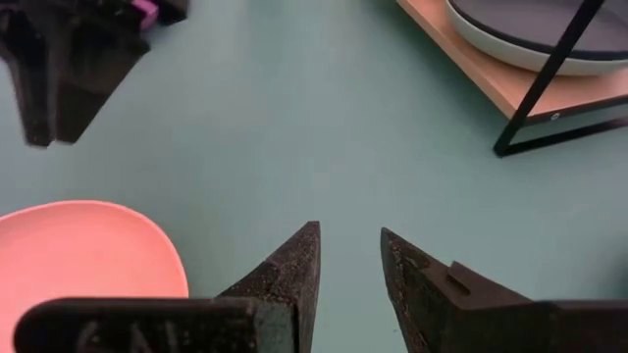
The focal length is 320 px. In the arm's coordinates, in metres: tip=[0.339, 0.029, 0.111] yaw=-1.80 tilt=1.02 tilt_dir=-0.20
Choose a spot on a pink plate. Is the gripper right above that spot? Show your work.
Pink plate: pixel (85, 249)
Spot straight below the gripper: (340, 320)
Error right in the image ≈ -0.180 m
Error up in the image ≈ 0.043 m
Image right, in the arm's axes = (cos(yaw), sin(yaw)) = (cos(-1.80), sin(-1.80)) = (-0.227, -0.974)
Image up, in the arm's axes = (-sin(yaw), cos(yaw)) = (0.974, -0.227)
Move = error right × image right + error up × image up = -0.180 × (-0.227, -0.974) + 0.043 × (0.974, -0.227) = (0.083, 0.166) m
Goal = tip + move = (0.339, 0.029) + (0.083, 0.166) = (0.422, 0.195) m
Distance to move = √(0.083² + 0.166²) = 0.186 m
Lined up (within 0.02 m)? 0.186 ≥ 0.02, so no
